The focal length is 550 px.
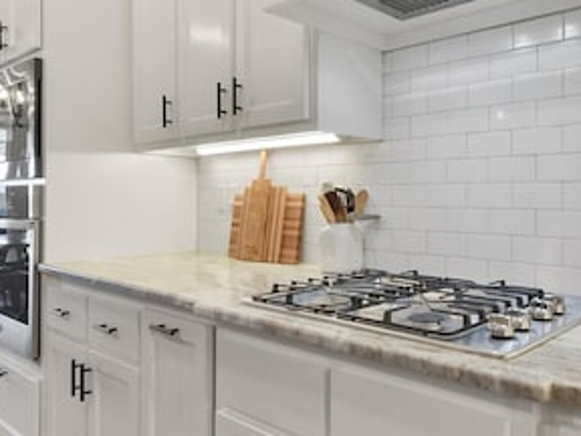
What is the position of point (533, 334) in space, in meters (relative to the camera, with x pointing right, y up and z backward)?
(0.47, -0.23, -0.98)

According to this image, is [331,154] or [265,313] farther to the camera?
[331,154]

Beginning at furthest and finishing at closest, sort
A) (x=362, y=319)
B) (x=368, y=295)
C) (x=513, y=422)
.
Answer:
(x=368, y=295), (x=362, y=319), (x=513, y=422)

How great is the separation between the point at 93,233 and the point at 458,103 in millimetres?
1664

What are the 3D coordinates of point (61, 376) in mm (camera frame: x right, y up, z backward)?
(-796, -581, -2303)

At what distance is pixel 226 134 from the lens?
2107 millimetres

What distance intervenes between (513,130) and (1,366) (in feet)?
8.18

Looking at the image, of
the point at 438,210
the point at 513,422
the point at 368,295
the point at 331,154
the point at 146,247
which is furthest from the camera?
the point at 146,247

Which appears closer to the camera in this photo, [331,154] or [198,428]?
[198,428]

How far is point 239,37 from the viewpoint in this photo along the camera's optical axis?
2.02 meters

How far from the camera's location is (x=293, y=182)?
2.25m

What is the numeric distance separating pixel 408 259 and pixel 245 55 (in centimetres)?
91

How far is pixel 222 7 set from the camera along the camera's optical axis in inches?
81.8

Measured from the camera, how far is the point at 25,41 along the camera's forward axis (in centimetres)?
262

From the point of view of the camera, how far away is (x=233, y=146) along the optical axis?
2362 millimetres

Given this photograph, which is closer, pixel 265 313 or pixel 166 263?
pixel 265 313

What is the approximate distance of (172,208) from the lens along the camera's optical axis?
9.11 ft

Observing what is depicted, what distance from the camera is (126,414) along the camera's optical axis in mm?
1900

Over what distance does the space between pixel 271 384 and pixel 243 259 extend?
113 centimetres

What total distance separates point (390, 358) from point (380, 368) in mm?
62

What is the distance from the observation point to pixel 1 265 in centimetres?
281

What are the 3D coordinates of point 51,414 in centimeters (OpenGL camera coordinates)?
(-86, -74, -238)

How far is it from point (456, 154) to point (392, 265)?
0.45 metres
